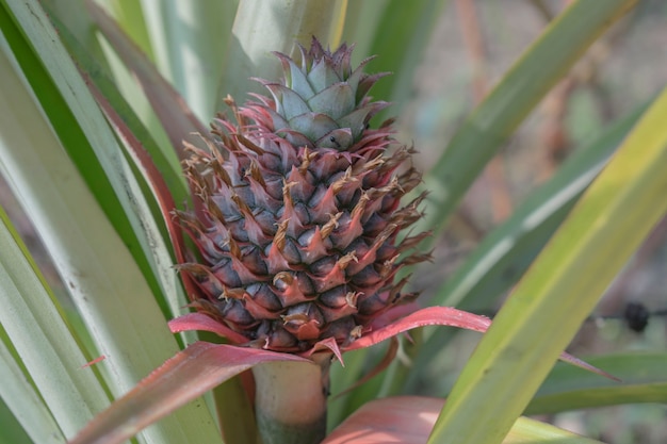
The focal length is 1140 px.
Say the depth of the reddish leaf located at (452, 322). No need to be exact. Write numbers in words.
Four hundred eighty-six millimetres
